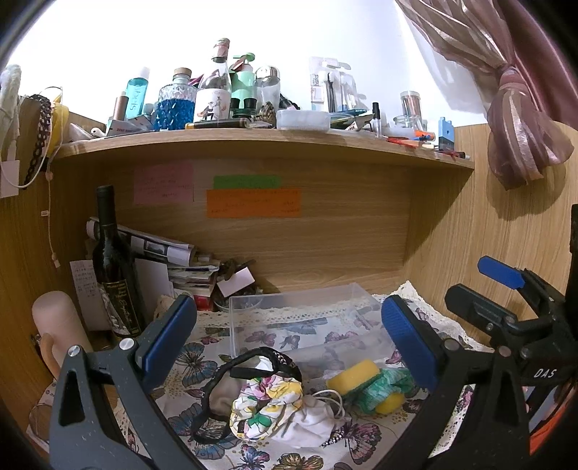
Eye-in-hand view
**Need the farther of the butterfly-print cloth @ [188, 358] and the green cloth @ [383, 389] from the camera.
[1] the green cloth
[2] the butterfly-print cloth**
2

